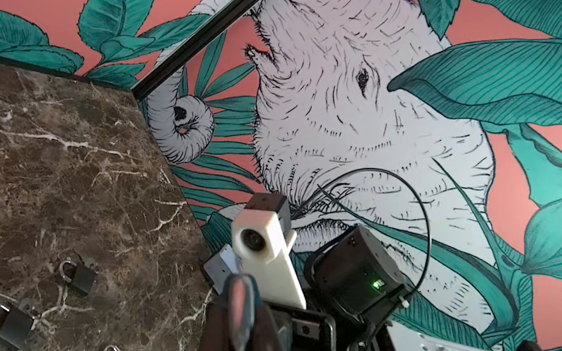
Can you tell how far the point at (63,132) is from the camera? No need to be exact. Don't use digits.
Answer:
Fifty-six centimetres.
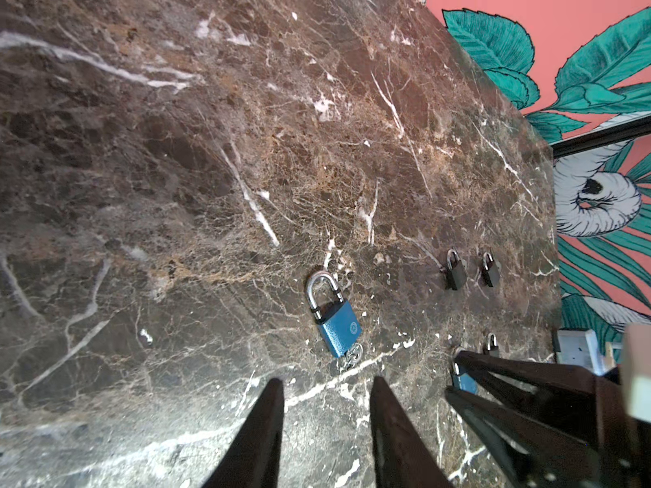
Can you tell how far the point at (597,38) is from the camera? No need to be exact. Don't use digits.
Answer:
Forty-seven centimetres.
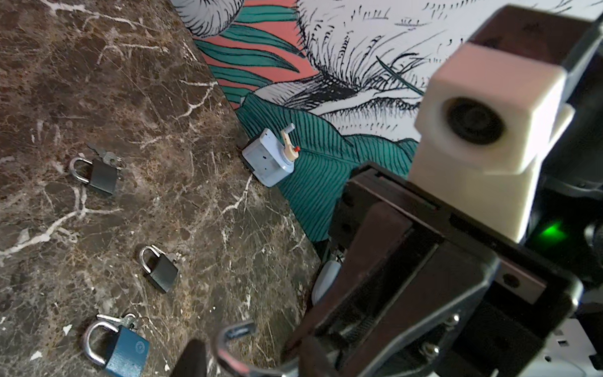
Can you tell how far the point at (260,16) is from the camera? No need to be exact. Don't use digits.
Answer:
Sixty-six centimetres.
